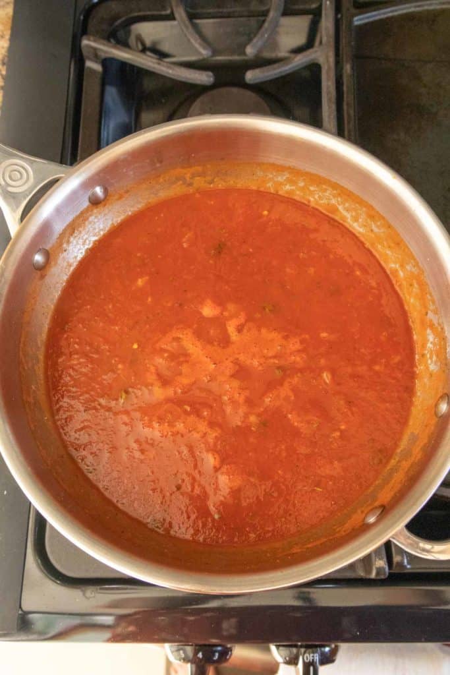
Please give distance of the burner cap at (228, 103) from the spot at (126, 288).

21 cm

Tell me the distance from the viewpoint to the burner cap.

84 cm

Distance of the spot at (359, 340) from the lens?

77 cm

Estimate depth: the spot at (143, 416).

75 cm

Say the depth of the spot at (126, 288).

79 cm

